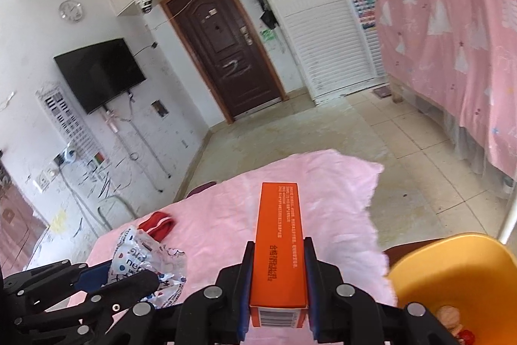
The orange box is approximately 0.02 m in width.
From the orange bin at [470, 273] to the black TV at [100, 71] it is 2.23 m.
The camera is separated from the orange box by 0.09 m.
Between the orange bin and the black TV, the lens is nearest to the orange bin.
